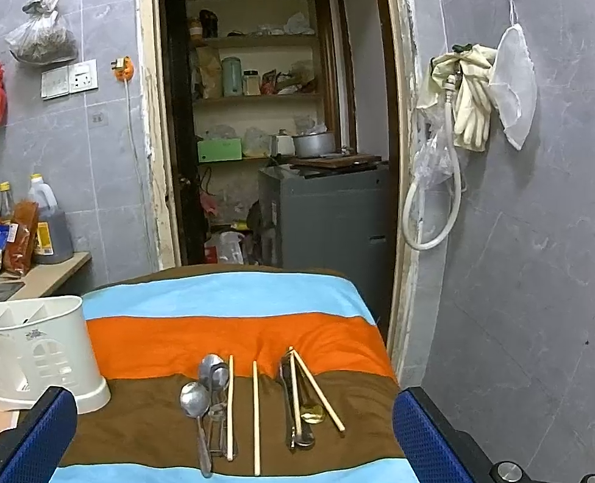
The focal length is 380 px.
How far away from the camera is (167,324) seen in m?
0.542

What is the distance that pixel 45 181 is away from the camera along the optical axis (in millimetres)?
877

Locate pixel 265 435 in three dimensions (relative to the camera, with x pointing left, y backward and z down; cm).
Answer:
(2.6, -33.2, 18.9)

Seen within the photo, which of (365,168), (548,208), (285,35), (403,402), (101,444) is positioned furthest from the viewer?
(285,35)

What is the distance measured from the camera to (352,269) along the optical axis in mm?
1507

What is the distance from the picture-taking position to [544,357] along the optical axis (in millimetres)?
645

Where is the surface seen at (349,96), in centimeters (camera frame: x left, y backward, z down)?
(-31.2, -200.8, -82.0)

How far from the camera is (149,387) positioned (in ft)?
1.320

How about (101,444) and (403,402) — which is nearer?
(403,402)

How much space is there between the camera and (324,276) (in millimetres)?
733

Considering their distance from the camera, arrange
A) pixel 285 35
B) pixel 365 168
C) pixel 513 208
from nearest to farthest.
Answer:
pixel 513 208
pixel 365 168
pixel 285 35

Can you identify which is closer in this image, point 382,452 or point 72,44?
point 382,452

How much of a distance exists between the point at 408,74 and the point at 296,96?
1339mm

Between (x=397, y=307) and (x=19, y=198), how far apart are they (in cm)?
123.4

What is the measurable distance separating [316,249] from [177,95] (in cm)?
100.5

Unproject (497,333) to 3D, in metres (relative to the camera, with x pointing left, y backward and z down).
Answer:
(-0.511, -0.827, 0.211)

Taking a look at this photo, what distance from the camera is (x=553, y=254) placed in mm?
635

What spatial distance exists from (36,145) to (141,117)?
32.3 cm

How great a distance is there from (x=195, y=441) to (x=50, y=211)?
80.0 centimetres

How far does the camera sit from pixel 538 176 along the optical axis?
0.663 metres

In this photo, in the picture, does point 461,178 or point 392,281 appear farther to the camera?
point 392,281

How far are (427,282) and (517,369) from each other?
440mm

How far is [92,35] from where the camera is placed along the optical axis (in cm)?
79.5
